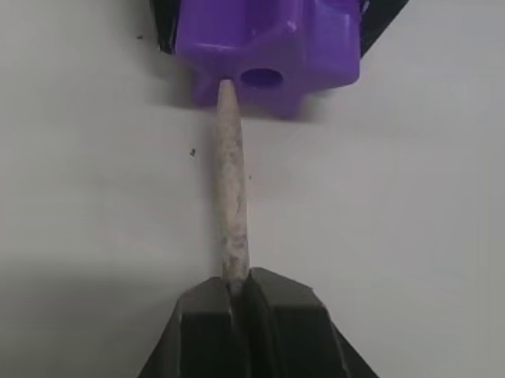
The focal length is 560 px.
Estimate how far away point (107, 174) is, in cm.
10.9
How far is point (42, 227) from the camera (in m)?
0.11
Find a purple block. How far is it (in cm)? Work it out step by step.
Pixel: (268, 14)
Edges: (181, 9), (358, 9)
Apparent size = 358 - 181 = 177 px
Real size ≈ 3.2 cm
Distance from the camera = focal length · real size / apparent size = 560 · 3.2 / 177 = 10.1 cm
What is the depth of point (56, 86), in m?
0.11
